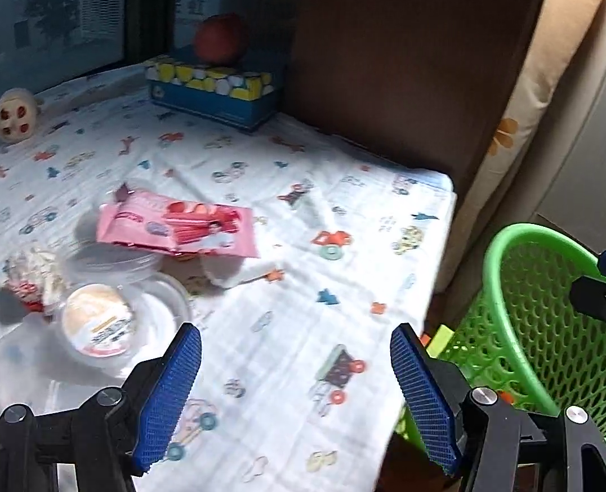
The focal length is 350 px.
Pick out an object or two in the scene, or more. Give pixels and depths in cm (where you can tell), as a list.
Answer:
- pink wrapper (178,223): 27.7 cm
- printed sheet (271,208): 37.0 cm
- clear lidded cup (109,316)

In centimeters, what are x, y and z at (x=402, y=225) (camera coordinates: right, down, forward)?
(11.0, -2.2, 37.3)

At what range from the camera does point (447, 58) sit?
14.20 inches

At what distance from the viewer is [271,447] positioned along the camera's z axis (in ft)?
0.646

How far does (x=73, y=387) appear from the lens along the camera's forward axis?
0.595 feet

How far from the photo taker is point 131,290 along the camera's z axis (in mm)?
235

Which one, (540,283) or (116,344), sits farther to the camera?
(540,283)

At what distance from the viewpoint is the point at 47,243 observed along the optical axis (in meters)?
0.285

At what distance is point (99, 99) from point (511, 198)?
3.235 ft

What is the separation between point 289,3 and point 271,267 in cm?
94.1

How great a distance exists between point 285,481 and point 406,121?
437 mm

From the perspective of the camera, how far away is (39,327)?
22.3 cm

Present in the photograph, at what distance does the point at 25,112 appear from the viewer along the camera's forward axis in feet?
1.262

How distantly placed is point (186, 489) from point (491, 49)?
514 mm

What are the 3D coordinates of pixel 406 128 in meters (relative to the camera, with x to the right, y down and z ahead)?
(0.144, -0.162, 0.446)

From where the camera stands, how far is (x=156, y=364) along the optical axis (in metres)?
0.089

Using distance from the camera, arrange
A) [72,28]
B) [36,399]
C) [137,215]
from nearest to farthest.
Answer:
[36,399]
[137,215]
[72,28]

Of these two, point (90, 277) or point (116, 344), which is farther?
point (90, 277)
